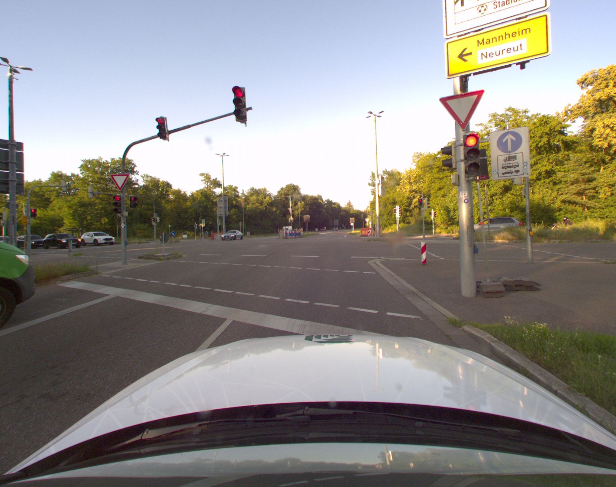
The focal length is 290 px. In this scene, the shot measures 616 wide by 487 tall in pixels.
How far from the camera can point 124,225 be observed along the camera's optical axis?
215 ft

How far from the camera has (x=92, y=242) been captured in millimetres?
36206

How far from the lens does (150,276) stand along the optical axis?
9.89 m

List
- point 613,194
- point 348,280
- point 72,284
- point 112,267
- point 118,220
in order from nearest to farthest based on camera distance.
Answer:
point 348,280
point 72,284
point 112,267
point 613,194
point 118,220

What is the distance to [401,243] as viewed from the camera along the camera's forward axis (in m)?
19.1

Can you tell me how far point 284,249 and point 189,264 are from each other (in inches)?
266

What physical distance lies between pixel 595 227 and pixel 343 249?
46.3 ft

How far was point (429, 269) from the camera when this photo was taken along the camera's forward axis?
9.11m

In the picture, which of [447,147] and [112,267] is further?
[112,267]

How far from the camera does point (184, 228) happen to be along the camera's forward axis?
223 ft

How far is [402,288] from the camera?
6.81 metres

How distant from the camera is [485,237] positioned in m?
17.9

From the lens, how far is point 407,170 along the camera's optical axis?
209ft

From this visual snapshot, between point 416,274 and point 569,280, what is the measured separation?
11.3 feet

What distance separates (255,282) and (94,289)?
4.03 meters

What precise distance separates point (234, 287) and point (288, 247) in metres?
12.6

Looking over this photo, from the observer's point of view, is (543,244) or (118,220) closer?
(543,244)

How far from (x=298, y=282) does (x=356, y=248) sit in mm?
9488

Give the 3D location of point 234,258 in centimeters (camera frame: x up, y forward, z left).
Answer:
(-68, 1452, 354)

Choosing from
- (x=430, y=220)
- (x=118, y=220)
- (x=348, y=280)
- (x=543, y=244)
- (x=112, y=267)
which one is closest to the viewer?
(x=348, y=280)

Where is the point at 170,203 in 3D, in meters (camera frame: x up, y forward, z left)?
(9.24, 68.92, 31.39)

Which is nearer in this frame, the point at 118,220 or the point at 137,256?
the point at 137,256

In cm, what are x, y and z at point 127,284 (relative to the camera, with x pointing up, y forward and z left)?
(-109, 843, 492)
